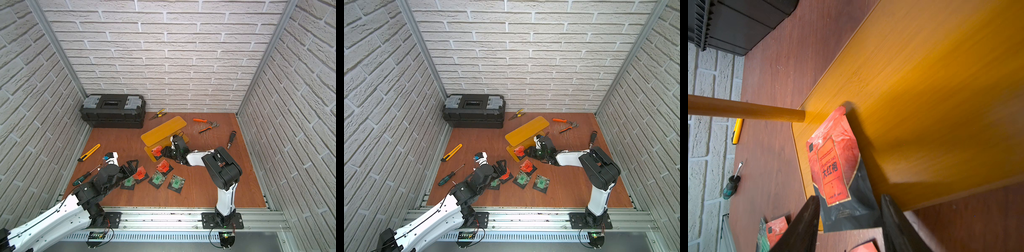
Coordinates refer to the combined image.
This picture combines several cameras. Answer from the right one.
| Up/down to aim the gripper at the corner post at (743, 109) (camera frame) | up |
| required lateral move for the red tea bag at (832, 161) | left |
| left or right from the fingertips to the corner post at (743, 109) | left |
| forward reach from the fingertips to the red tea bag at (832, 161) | 1.4 inches |
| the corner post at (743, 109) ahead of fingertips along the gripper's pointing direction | 2.4 inches |
